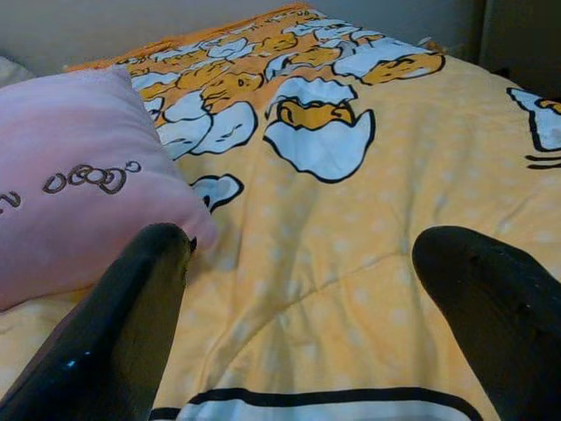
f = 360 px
How far are the surface at (39, 186) and the surface at (24, 69) from each other?
a. 805 mm b. 1130 mm c. 1587 mm d. 2227 mm
Answer: b
So how far away from us is the surface at (24, 69) in this picture?
a. 1084 mm b. 1778 mm
Answer: a
From where the camera sits, does the surface at (248, 355) lie nearer than the surface at (352, 99)?
a. Yes b. No
Answer: a
